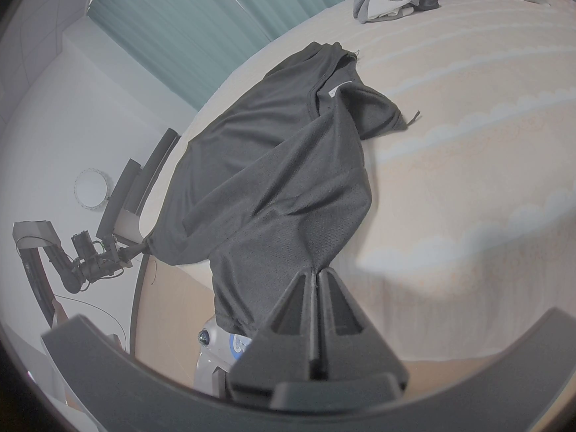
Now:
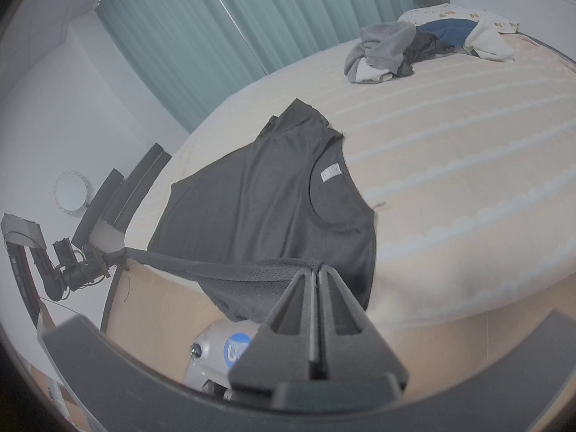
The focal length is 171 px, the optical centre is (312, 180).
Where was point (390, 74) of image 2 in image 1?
[411, 7]
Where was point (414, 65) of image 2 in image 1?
[438, 0]
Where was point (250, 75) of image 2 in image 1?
[255, 47]
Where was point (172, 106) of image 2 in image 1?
[181, 89]
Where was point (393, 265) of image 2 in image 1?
[446, 277]
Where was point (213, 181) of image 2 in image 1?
[208, 154]
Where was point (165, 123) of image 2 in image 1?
[176, 107]
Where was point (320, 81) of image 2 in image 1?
[327, 30]
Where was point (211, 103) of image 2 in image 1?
[219, 80]
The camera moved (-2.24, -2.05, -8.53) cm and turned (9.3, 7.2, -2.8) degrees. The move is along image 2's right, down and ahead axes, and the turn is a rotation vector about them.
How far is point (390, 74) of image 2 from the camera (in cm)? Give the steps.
Match in image 1: (411, 7)
Lens distortion: too large to triangulate
Estimated depth ≈ 38.2 cm
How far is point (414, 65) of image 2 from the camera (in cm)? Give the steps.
Match in image 1: (438, 0)
Lens distortion: too large to triangulate
Estimated depth ≈ 39.6 cm
